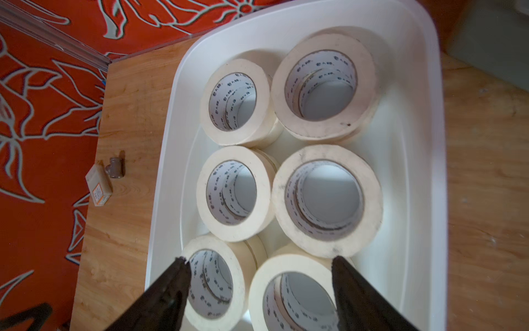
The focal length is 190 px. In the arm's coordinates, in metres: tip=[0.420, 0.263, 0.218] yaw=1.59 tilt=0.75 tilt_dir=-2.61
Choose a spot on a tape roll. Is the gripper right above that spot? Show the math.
Tape roll: pixel (328, 237)
Going straight down, the gripper lands at: (307, 228)
Gap right in the image ≈ 0.022 m
Gap up in the image ≈ -0.007 m
Image right, in the arm's axes = (cos(yaw), sin(yaw)) = (cos(1.59), sin(1.59)) = (-0.019, 1.000)
Image up, in the arm's axes = (-sin(yaw), cos(yaw)) = (-1.000, -0.019)
Move = gap right × image right + gap up × image up = 0.022 × (-0.019, 1.000) + (-0.007) × (-1.000, -0.019) = (0.007, 0.022) m
Goal = tip + move = (0.420, 0.263) + (0.007, 0.022) = (0.427, 0.285) m
Distance to move = √(0.007² + 0.022²) = 0.023 m
Lined up (within 0.02 m)? 0.023 ≥ 0.02, so no
